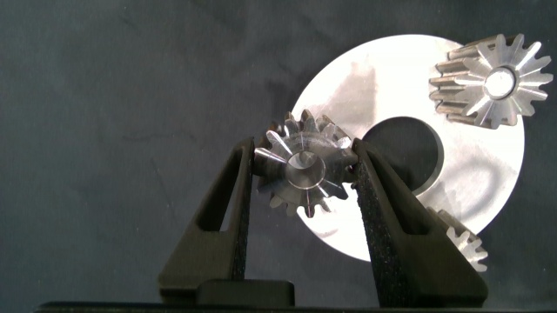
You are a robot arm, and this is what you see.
Input: Which is closer: pixel (412, 203), pixel (348, 46)?
[A] pixel (412, 203) [B] pixel (348, 46)
Output: A
Input: What's the z-distance of pixel (218, 156) from the camera?
[A] 0.400 meters [B] 0.039 meters [C] 0.085 meters [D] 0.184 meters
Output: D
Input: Compare the depth of pixel (369, 210) and pixel (350, 218); which is closer to the camera?
[A] pixel (350, 218) [B] pixel (369, 210)
Output: B
